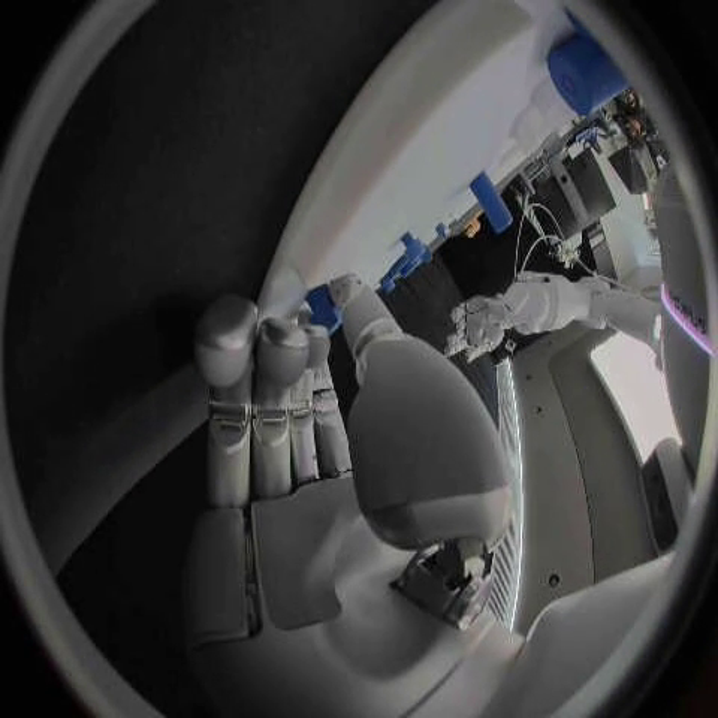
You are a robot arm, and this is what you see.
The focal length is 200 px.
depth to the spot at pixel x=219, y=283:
2.7 inches
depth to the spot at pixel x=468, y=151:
2.4 inches
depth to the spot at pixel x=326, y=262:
2.8 inches
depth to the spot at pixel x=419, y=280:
65.3 inches
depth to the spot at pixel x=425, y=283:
68.3 inches
